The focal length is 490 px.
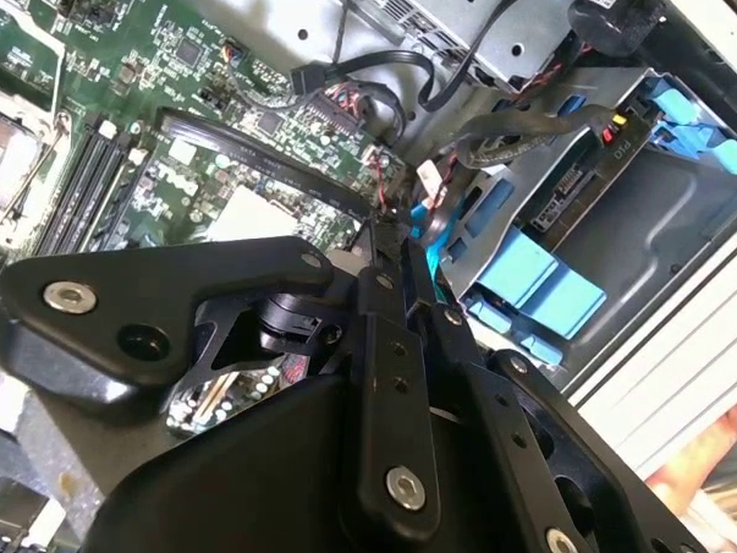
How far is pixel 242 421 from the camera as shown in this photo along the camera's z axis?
7.1cm

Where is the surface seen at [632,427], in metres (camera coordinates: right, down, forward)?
(0.245, 0.140, 0.442)

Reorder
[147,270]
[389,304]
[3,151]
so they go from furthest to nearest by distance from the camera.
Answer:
[3,151], [389,304], [147,270]

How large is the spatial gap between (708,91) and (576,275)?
8.2cm

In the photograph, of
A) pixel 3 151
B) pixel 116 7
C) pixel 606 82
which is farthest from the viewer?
pixel 3 151

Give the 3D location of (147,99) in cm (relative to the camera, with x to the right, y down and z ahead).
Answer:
(-13.3, -10.6, 28.9)

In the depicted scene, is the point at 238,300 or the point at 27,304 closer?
the point at 27,304

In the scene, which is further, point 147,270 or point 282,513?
point 147,270

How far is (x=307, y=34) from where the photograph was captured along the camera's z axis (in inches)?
11.47

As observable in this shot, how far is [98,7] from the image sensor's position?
0.875ft

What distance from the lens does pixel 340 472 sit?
0.07m

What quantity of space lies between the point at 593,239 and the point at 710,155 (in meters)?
0.07

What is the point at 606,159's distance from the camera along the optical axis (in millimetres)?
176

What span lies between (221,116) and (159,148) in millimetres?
44

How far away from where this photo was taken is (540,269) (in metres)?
0.20

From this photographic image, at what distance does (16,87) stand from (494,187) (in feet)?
0.91

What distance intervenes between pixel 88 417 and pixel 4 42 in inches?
12.12

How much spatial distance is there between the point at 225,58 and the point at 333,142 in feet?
0.25

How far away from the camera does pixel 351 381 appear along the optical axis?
0.09 metres

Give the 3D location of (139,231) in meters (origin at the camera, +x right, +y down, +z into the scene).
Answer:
(-0.151, -0.030, 0.320)

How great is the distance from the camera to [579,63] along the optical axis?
0.719ft

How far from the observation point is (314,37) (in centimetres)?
29.2
